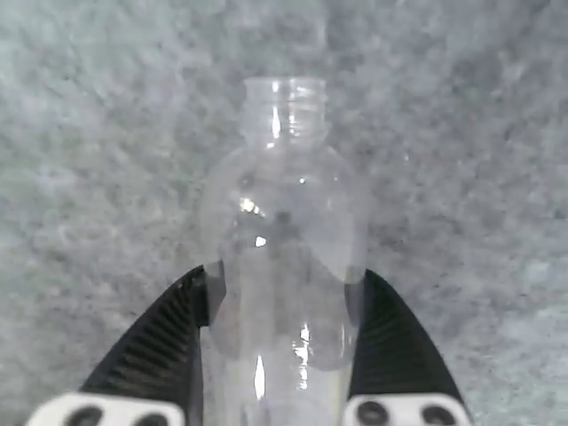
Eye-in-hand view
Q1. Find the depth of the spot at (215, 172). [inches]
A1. 4.6 in

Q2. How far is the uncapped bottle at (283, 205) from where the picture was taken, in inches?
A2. 4.5 in

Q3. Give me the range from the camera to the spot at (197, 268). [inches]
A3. 4.9 in

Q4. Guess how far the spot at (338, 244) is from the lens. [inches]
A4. 4.7 in

